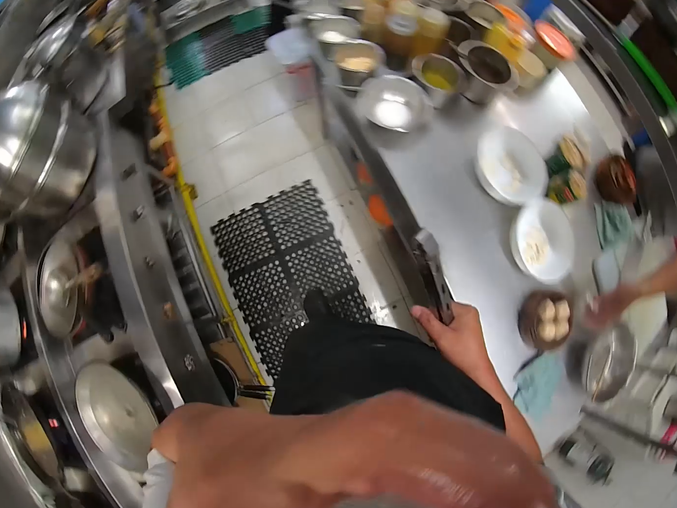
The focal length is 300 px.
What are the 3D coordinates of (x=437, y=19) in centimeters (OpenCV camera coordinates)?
(25.0, -55.9, 53.2)

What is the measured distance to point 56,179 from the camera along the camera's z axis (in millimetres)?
549

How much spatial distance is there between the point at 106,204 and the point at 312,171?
103.1cm

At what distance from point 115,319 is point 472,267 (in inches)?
35.67

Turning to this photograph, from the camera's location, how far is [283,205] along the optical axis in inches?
58.39

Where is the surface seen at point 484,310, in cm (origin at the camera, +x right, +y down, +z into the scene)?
(35.0, 13.7, 65.2)

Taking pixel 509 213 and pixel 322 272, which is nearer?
pixel 509 213

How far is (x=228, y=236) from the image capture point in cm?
146.2

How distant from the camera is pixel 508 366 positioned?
605mm

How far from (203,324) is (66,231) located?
910 millimetres

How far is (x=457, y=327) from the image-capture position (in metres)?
0.399

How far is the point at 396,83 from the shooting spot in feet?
1.992

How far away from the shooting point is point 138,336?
636 millimetres

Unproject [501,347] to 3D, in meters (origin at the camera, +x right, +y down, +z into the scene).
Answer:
(0.394, 0.224, 0.622)

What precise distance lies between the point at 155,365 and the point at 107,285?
25.6 centimetres

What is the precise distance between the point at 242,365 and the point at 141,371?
0.623 meters

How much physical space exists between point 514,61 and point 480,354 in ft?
2.382

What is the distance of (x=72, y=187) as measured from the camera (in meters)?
0.603

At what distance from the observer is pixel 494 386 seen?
361 millimetres
